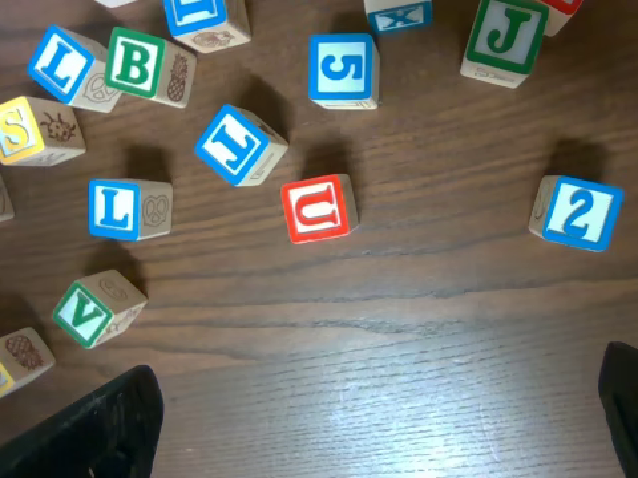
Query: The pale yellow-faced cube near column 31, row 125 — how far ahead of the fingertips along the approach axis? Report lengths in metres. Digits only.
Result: 0.159
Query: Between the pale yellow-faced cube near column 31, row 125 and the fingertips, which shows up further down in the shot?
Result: the fingertips
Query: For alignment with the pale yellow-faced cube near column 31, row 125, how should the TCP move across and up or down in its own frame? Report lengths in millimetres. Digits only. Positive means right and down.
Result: -180, -31
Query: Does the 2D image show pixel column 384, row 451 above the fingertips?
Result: no
